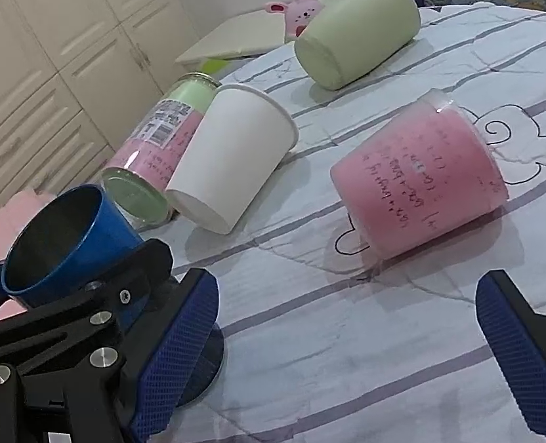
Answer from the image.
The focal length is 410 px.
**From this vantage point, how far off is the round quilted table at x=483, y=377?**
138 mm

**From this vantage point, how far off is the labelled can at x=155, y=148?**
302 mm

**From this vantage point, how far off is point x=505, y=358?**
86 mm

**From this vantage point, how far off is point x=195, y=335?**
107 mm

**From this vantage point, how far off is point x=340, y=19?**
311 mm

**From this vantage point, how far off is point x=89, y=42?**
1652 mm

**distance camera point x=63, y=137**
1704 mm

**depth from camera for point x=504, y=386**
131 mm

